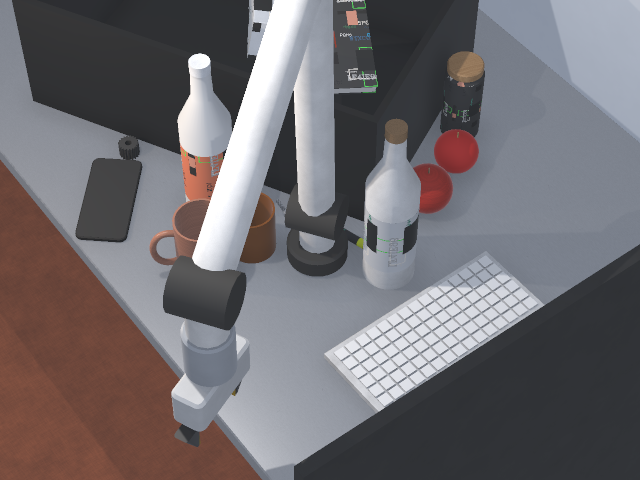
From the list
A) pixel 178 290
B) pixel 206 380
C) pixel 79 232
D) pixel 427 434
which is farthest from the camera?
pixel 79 232

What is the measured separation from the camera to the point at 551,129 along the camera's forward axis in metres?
2.35

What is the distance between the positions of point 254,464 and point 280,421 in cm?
7.0

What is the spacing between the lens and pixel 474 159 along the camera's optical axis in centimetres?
225.8

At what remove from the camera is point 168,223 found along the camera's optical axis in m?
2.23

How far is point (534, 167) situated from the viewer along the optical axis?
2298 millimetres

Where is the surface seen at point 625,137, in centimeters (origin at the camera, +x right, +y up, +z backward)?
(48.1, 16.1, -233.8)

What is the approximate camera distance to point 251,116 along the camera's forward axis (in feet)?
5.50

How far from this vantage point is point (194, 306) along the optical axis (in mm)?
1637

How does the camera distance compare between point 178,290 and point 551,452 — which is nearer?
point 178,290

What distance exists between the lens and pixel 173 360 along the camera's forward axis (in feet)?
6.79

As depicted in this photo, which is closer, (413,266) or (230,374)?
(230,374)

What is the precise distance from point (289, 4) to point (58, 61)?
0.69 m

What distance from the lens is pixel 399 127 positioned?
193.8cm

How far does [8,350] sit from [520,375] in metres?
1.51

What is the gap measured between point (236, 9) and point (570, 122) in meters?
0.60

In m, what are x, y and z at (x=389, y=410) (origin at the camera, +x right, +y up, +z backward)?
(0.087, -0.213, -1.853)
